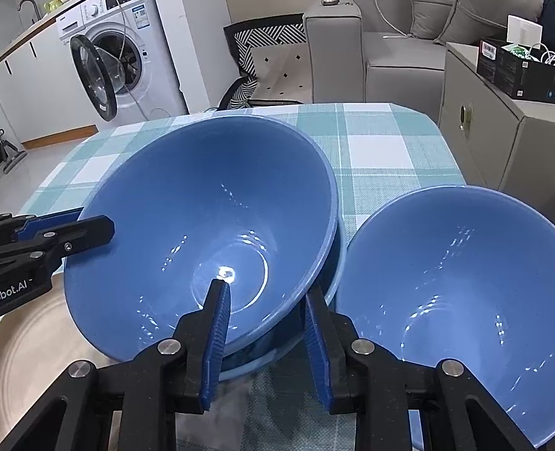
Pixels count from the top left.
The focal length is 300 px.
Q: depth from camera for the point at (290, 78)
A: 166.6 cm
Q: Give the depth of the point at (352, 380) relative to the camera.
A: 7.2 cm
Q: Estimate, in the real 3D scene, the distance from the point at (484, 209) to the point at (290, 78).
A: 172.8 cm
Q: Give me the depth of the point at (450, 65).
A: 59.3 cm
Q: For the point at (132, 74) and the point at (135, 280), which is farther from the camera?
A: The point at (132, 74)
Q: Distance of the point at (484, 209) from the lens?
A: 17.4 cm
Q: At what distance from the camera does the point at (49, 67) appear?
A: 128.8 cm
